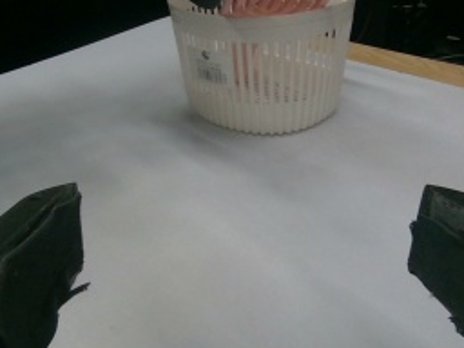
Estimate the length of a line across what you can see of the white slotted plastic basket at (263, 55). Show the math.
True size ~ 13.9 cm
Opposite edges: (180, 66), (346, 57)
Size in the image = sqrt((346 - 180)**2 + (66 - 57)**2) = 166 px
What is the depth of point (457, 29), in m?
1.749
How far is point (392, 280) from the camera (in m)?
0.213
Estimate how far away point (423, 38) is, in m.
1.774
